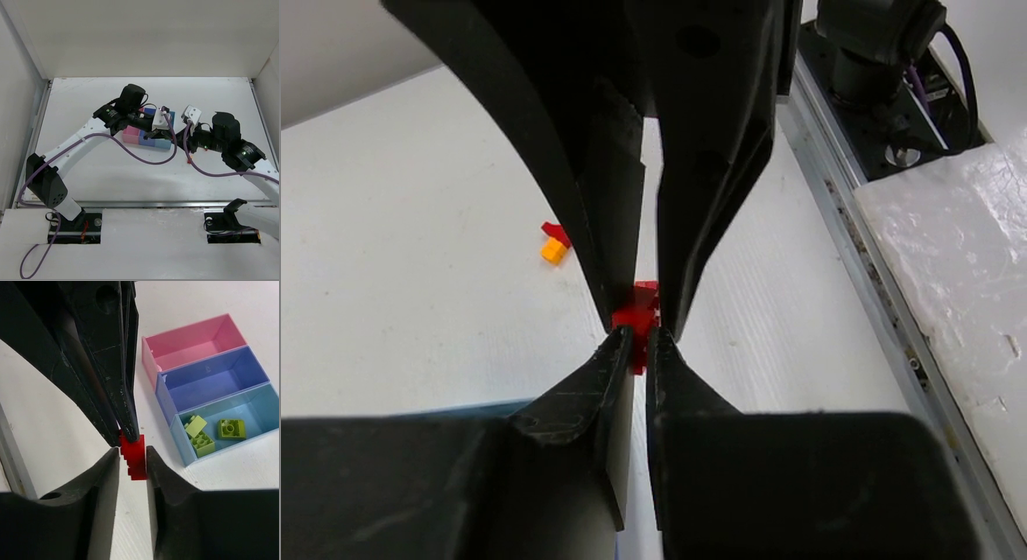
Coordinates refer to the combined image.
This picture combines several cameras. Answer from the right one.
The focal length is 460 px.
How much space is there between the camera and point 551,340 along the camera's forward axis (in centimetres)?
43.4

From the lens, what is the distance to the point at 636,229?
158mm

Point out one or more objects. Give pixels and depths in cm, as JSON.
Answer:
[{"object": "orange brick", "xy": [554, 250], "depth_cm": 44.9}, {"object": "tabletop", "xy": [421, 233], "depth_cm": 50.2}]

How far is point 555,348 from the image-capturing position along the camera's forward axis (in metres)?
0.431

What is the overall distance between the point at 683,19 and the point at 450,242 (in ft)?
1.569

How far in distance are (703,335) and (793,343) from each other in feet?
0.255

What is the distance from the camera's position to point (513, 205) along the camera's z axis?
49.1 centimetres

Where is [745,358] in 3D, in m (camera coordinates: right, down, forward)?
(0.076, 0.062, 0.395)

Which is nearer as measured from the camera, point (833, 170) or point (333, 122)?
point (833, 170)

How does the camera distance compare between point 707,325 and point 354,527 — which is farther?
point 707,325

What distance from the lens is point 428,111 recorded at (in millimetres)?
558

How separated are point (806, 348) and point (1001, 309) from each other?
6.18 inches

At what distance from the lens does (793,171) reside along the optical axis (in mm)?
444

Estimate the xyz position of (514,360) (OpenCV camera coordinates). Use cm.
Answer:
(-13.6, 7.1, 43.5)

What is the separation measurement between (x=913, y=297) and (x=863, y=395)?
0.095m

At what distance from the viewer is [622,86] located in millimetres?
124

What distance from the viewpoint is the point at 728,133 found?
94 millimetres

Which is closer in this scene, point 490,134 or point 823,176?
point 823,176
